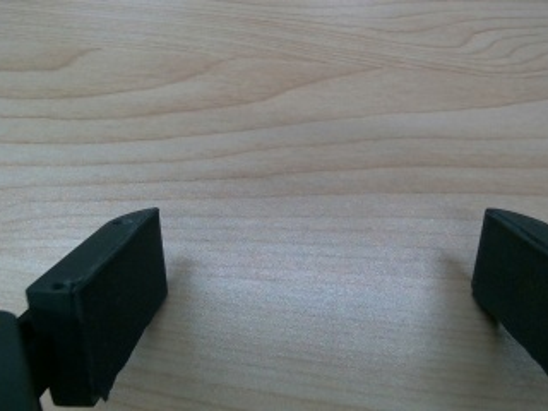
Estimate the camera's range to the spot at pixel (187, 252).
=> 108mm.
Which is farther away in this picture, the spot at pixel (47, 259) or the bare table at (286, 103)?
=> The bare table at (286, 103).
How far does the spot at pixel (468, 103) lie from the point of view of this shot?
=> 130mm.
